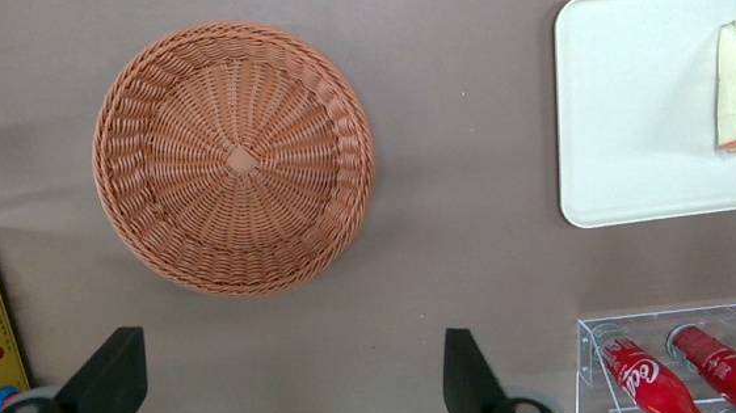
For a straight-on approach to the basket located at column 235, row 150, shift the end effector 99mm left and 10mm up.
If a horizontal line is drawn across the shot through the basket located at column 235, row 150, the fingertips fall below it.
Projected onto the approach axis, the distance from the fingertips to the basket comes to 415mm.
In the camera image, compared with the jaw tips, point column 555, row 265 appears higher.
